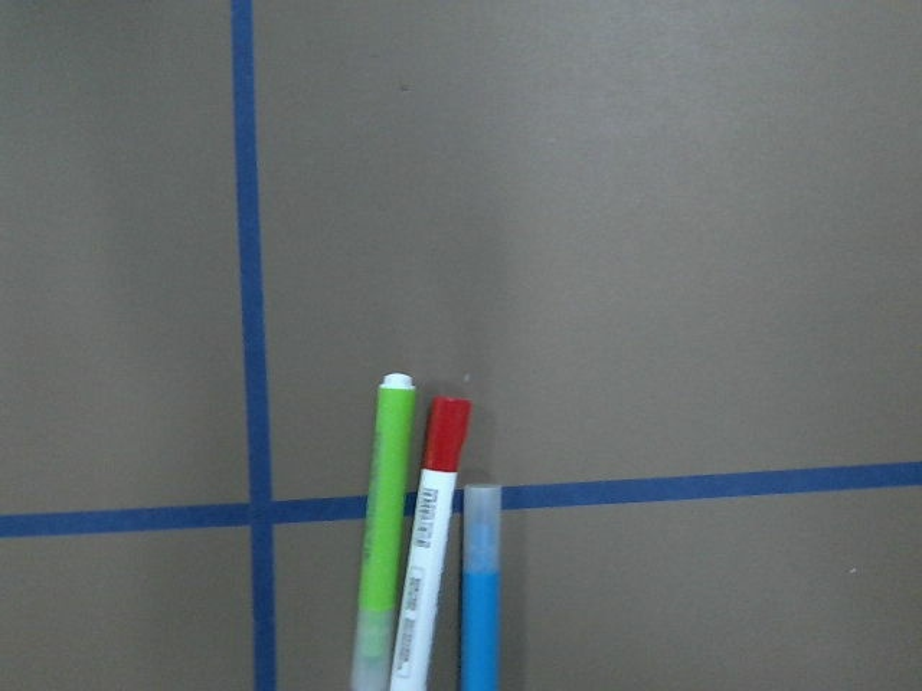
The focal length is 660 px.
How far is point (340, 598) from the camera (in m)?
0.291
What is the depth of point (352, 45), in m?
0.306
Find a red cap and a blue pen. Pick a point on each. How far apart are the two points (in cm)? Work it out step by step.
Red cap: pixel (450, 413), depth ~ 28.1 cm
Blue pen: pixel (481, 497), depth ~ 28.0 cm
Offset in the image plane ~ 3.8 cm
Depth offset = 28.1 - 28.0 = 0.1 cm
Distance = sqrt(offset in the image plane**2 + depth offset**2) = sqrt(3.8**2 + 0.1**2) = 3.8 cm
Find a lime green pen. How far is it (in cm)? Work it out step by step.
Position in the image: (395, 392)
Edges: (364, 530), (400, 534)
Span in the image = sqrt((400 - 364)**2 + (534 - 530)**2) = 36 px
Physical span ~ 1.5 cm
Depth = focal length * physical span / span in the image = 660 * 1.5 / 36 = 27.5 cm
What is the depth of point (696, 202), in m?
0.293
